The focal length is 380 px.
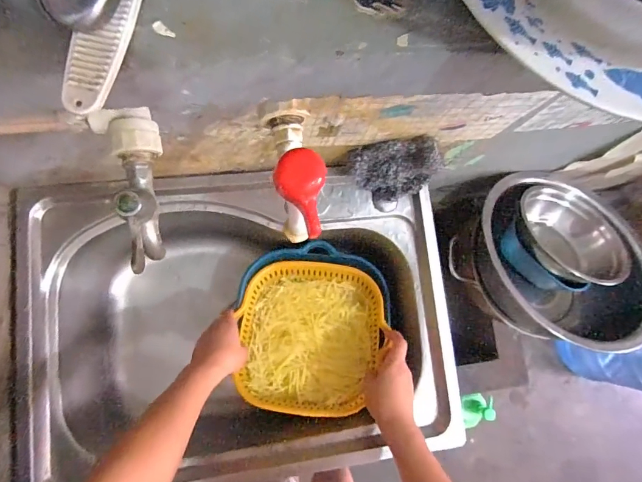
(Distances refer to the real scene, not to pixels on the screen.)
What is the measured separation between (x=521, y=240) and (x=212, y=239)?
1.896ft

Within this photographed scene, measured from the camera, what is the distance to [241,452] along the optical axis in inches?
22.45

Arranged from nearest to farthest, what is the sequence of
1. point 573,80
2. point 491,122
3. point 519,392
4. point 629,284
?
point 573,80
point 491,122
point 629,284
point 519,392

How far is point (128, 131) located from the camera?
308 millimetres

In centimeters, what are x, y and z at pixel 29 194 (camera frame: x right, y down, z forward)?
(-39.7, -6.4, 51.8)

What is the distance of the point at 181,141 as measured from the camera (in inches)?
16.76

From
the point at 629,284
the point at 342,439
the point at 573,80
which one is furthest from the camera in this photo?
the point at 629,284

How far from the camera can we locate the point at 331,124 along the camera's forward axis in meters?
0.436

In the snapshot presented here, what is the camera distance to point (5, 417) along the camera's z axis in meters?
0.469

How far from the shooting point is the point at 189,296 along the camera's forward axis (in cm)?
70.0

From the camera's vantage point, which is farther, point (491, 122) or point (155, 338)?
point (155, 338)

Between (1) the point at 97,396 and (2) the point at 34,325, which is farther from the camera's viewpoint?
(1) the point at 97,396

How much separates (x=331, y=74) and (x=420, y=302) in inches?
18.91

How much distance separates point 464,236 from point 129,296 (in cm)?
64.4

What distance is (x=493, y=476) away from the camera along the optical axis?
1.425 meters

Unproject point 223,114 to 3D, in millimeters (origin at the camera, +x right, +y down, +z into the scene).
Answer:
(-103, -133, 401)

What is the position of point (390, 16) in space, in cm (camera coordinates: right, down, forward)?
(2.9, -9.4, 15.9)

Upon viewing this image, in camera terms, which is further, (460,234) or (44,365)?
(460,234)

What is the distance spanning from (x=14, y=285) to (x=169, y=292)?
0.228 m

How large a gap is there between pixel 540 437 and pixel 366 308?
1.233 meters

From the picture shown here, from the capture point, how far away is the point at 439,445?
54.5 centimetres

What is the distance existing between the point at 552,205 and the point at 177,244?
722 millimetres

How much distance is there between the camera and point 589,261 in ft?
2.379
